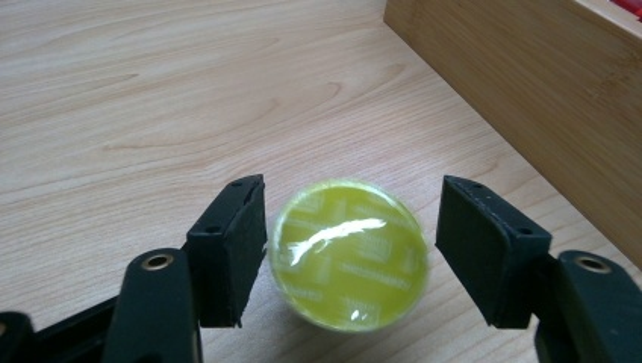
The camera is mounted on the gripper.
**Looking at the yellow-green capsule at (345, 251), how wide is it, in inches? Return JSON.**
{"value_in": 1.7}

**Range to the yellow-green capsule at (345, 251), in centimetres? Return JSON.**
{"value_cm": 8.7}

